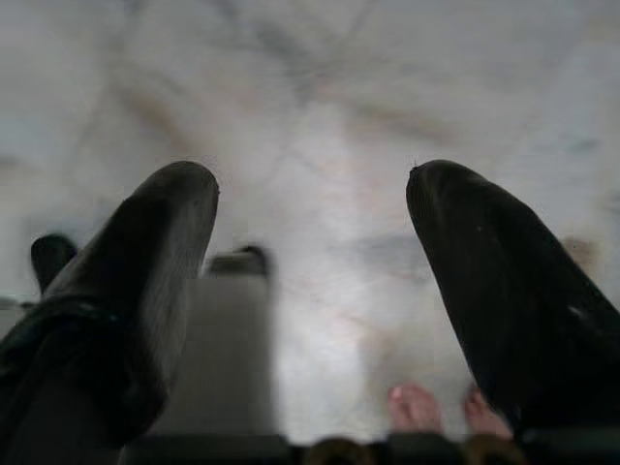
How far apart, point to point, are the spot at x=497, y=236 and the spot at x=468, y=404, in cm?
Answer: 70.3 centimetres.
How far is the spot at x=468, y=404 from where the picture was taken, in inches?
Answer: 25.8 inches.
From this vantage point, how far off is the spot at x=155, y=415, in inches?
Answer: 2.8 inches.
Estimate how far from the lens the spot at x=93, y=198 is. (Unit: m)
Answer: 0.599 metres.
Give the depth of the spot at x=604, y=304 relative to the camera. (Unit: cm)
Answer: 6.1 centimetres.
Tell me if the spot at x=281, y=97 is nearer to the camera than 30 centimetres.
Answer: No.
